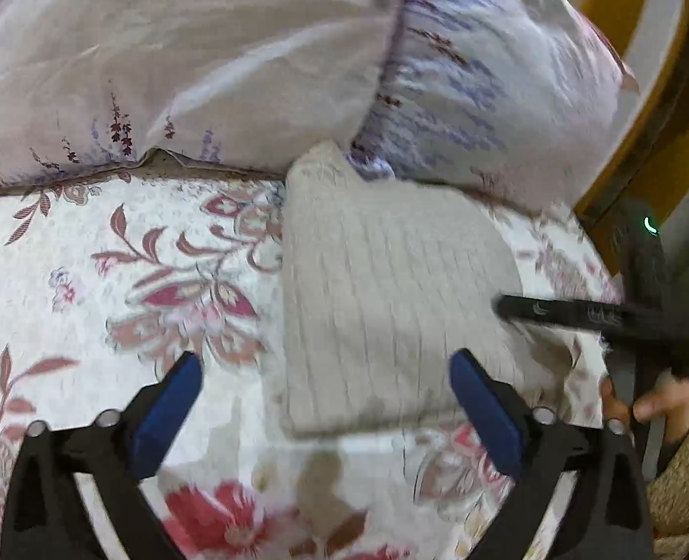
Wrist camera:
Which is farther out, the point at (349, 89) or the floral bedspread at (81, 294)?
=> The point at (349, 89)
Estimate the camera's range to the point at (214, 401).
=> 5.5 inches
